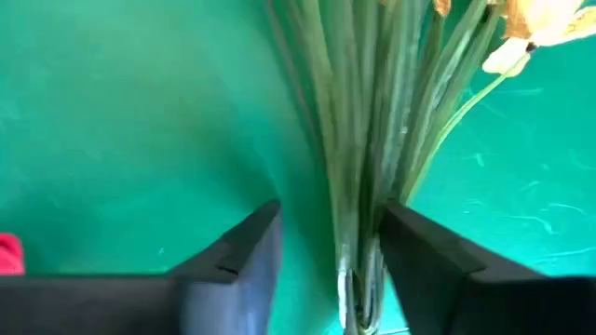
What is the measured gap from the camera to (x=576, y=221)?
0.410ft

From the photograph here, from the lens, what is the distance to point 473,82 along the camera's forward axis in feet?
0.339

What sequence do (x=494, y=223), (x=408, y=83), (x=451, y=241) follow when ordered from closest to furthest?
(x=451, y=241) < (x=408, y=83) < (x=494, y=223)

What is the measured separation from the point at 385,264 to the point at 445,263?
0.043 m

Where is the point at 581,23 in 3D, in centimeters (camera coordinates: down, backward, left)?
(-4.3, -9.0, -8.6)

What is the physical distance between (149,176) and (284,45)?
0.062m

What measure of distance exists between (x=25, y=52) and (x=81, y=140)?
0.030m

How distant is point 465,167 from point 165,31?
0.116 meters

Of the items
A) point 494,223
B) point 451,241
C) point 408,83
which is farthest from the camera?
point 494,223

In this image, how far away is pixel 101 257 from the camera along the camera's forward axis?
98 mm

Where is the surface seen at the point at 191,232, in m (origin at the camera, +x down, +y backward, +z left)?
(0.023, -0.102, 0.036)

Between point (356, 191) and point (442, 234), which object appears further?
point (356, 191)

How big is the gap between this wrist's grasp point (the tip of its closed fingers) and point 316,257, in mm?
16

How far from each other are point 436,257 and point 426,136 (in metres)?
0.043

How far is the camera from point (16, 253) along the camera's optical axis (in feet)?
0.303

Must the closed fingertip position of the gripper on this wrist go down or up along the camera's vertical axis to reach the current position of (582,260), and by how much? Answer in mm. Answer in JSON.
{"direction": "down", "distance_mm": 22}

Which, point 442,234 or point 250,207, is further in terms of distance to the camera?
point 250,207

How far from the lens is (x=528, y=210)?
4.76 inches

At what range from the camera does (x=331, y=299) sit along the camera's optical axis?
0.112m

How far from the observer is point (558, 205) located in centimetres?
12.3

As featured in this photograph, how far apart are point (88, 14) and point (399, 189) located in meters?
0.112

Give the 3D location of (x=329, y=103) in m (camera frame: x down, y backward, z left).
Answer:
(-0.020, -0.096, -0.011)

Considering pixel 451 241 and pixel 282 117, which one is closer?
pixel 451 241

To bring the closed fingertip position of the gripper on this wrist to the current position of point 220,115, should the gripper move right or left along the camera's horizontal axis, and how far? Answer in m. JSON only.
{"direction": "left", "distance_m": 0.036}

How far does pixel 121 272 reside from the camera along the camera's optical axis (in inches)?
3.91

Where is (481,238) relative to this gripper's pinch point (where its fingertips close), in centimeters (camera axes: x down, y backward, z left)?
(1.1, -1.0, -6.4)

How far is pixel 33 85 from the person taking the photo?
0.299ft
